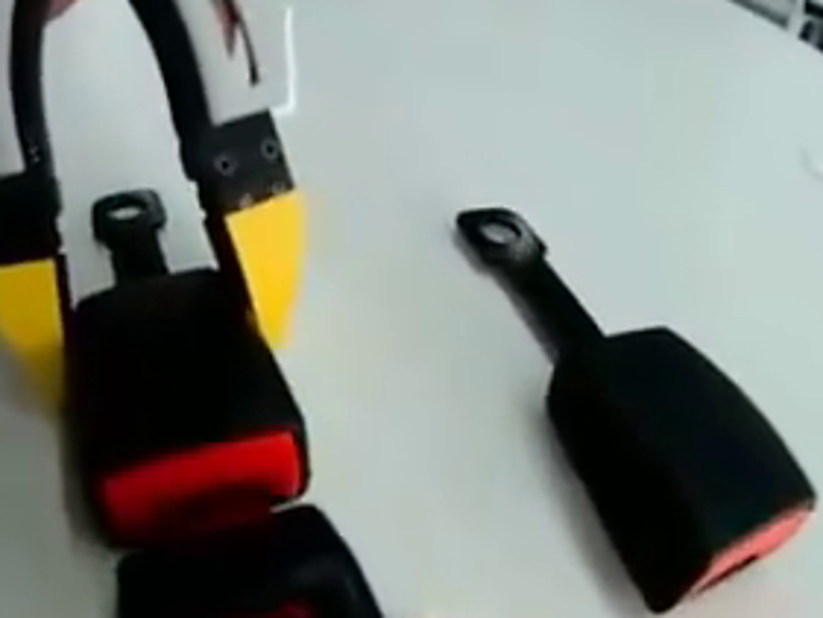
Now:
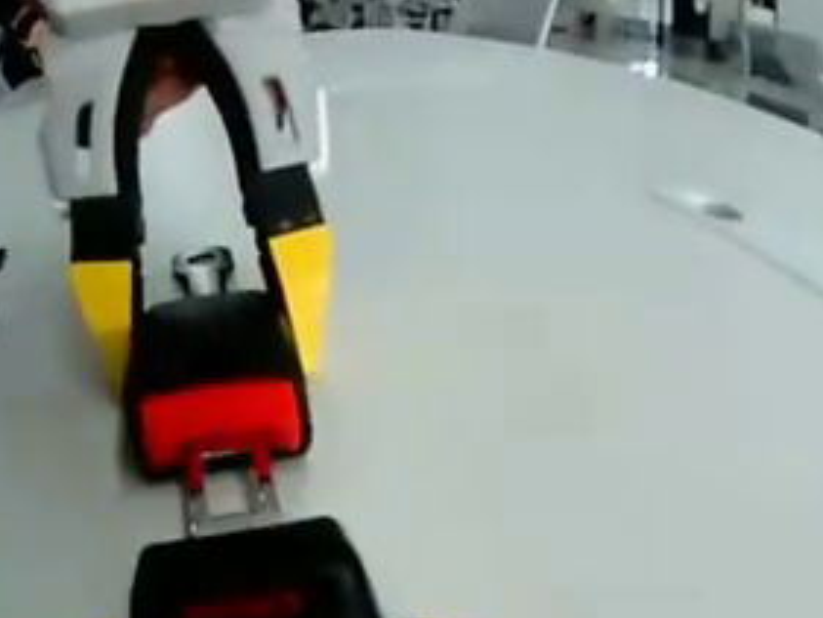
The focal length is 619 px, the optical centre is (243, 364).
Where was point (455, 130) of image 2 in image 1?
[574, 35]
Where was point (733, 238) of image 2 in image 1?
out of view
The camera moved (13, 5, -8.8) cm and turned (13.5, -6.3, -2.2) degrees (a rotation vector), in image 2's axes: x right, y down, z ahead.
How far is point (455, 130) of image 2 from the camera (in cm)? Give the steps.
Match in image 1: (574, 35)
Lens distortion: too large to triangulate
Depth by eye ≈ 49.8 cm
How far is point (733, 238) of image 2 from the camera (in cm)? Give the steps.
Match in image 1: out of view, so can't triangulate
Depth by eye ≈ 28.6 cm
